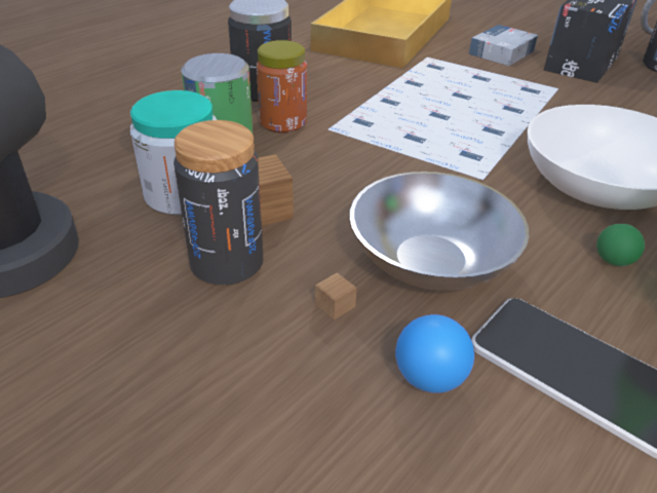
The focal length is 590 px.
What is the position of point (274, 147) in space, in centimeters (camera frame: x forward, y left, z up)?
(72.8, 6.7, 12.2)

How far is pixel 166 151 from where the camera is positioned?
559mm

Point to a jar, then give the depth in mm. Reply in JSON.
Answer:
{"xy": [281, 85], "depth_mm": 710}

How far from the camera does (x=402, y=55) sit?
91.6cm

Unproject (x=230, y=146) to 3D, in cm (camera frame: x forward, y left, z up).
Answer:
(46.0, 7.7, 7.8)

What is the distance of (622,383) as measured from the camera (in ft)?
1.478

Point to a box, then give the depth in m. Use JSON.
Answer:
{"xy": [503, 44], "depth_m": 0.938}

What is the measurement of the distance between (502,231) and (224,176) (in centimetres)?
26.9

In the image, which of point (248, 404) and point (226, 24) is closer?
point (248, 404)

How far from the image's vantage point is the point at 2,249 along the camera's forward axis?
50.9cm

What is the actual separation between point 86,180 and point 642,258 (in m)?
0.587

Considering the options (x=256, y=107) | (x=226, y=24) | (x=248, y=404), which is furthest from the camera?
(x=226, y=24)

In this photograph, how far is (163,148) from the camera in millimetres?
557

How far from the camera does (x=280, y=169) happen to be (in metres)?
0.595

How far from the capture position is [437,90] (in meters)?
0.865

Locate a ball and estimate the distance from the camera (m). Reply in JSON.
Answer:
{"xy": [434, 353], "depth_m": 0.413}

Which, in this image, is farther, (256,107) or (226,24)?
(226,24)

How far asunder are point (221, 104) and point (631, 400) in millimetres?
473

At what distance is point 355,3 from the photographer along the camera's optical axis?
1.085 m

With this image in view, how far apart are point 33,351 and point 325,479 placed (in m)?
0.256
